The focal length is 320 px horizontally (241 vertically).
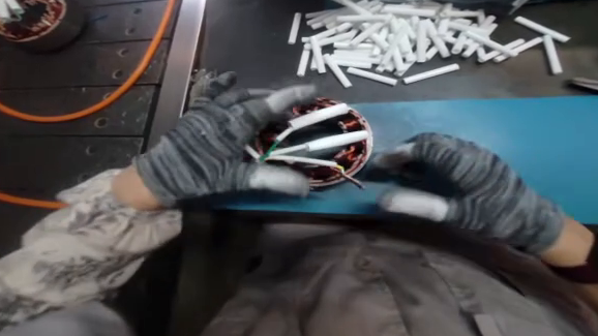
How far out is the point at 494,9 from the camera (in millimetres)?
346

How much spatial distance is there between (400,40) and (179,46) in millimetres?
315

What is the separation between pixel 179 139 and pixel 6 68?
1.753 ft

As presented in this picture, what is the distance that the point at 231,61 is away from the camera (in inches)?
16.28

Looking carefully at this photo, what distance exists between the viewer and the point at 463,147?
0.845ft

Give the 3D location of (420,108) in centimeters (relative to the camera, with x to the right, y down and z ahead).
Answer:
(13.6, -8.9, 35.7)

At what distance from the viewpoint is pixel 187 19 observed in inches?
17.11

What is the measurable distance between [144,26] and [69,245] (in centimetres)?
43.2

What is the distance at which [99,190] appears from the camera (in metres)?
0.261

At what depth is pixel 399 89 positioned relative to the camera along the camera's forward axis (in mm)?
361

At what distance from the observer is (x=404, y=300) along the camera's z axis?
12.60 inches

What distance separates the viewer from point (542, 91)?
0.339m

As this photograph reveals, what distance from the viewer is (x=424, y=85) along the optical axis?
35.7 centimetres

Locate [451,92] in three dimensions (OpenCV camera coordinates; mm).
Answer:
(172, -113, 353)

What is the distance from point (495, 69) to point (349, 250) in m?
0.319

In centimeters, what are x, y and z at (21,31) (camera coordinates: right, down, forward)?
(-43.9, -27.9, 44.4)
